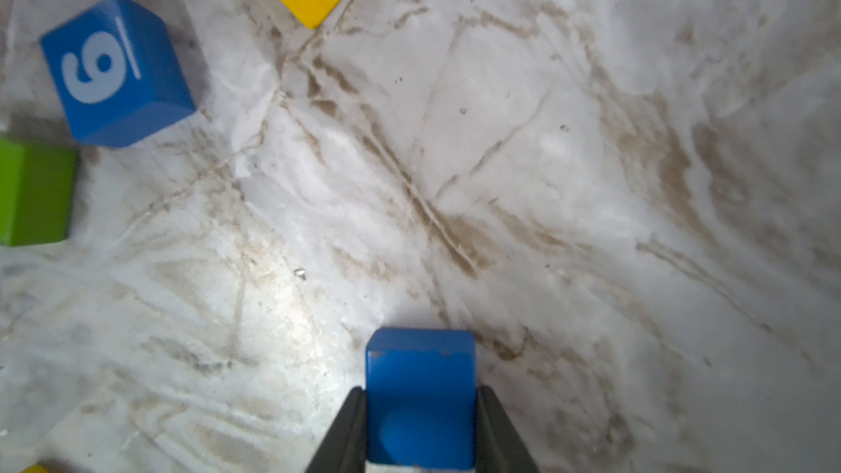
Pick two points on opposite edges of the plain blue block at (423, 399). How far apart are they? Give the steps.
True span ≈ 2.8 cm
Endpoints: (367, 399), (474, 399)
Apparent span = 474 - 367 = 107 px
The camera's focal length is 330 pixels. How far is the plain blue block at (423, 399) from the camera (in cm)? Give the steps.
Distance from the camera = focal length × true span / apparent span = 330 × 2.8 / 107 = 8.6 cm
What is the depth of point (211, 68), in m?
0.107
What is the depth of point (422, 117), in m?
0.100
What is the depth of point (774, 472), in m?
0.094
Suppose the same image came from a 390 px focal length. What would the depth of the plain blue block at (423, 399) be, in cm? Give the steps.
Distance from the camera = focal length × true span / apparent span = 390 × 2.8 / 107 = 10.2 cm
